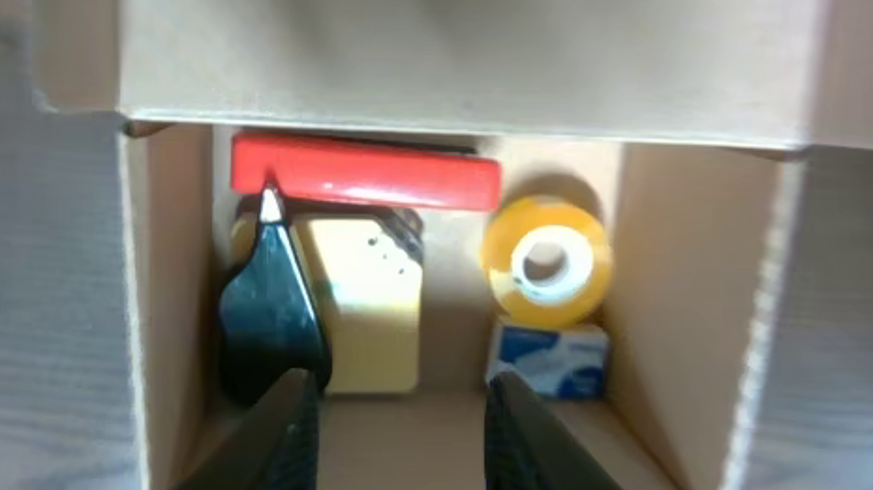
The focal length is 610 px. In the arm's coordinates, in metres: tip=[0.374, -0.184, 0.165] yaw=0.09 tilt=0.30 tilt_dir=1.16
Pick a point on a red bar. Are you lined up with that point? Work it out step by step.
Red bar: pixel (331, 169)
Spot straight below the gripper: (338, 201)
Gap right in the picture ≈ -0.003 m
Gap up in the picture ≈ 0.012 m
Picture right, in the arm's axes = (cos(yaw), sin(yaw)) = (cos(0.09), sin(0.09)) = (0.996, 0.090)
Picture up, in the arm's axes = (-sin(yaw), cos(yaw)) = (-0.090, 0.996)
Move = gap right · picture right + gap up · picture up = -0.003 · (0.996, 0.090) + 0.012 · (-0.090, 0.996) = (-0.004, 0.012) m
New position = tip + move = (0.374, -0.184) + (-0.004, 0.012) = (0.370, -0.172) m
Length of the move = √((-0.004)² + 0.012²) = 0.013 m
Lined up (within 0.02 m)? 0.013 < 0.02, so yes
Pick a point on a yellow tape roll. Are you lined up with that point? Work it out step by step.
Yellow tape roll: pixel (549, 301)
Spot straight below the gripper: (338, 201)
Gap right in the picture ≈ 0.095 m
Gap up in the picture ≈ -0.052 m
Picture right, in the arm's axes = (cos(yaw), sin(yaw)) = (cos(0.09), sin(0.09)) = (0.996, 0.090)
Picture up, in the arm's axes = (-sin(yaw), cos(yaw)) = (-0.090, 0.996)
Move = gap right · picture right + gap up · picture up = 0.095 · (0.996, 0.090) + (-0.052) · (-0.090, 0.996) = (0.099, -0.043) m
New position = tip + move = (0.374, -0.184) + (0.099, -0.043) = (0.473, -0.227) m
Length of the move = √(0.099² + (-0.043)²) = 0.108 m
Lined up (within 0.02 m)? 0.108 ≥ 0.02, so no
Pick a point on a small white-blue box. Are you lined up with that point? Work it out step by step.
Small white-blue box: pixel (556, 357)
Spot straight below the gripper: (338, 201)
Gap right in the picture ≈ 0.101 m
Gap up in the picture ≈ -0.080 m
Picture right, in the arm's axes = (cos(yaw), sin(yaw)) = (cos(0.09), sin(0.09)) = (0.996, 0.090)
Picture up, in the arm's axes = (-sin(yaw), cos(yaw)) = (-0.090, 0.996)
Move = gap right · picture right + gap up · picture up = 0.101 · (0.996, 0.090) + (-0.080) · (-0.090, 0.996) = (0.108, -0.071) m
New position = tip + move = (0.374, -0.184) + (0.108, -0.071) = (0.482, -0.255) m
Length of the move = √(0.108² + (-0.071)²) = 0.129 m
Lined up (within 0.02 m)? 0.129 ≥ 0.02, so no
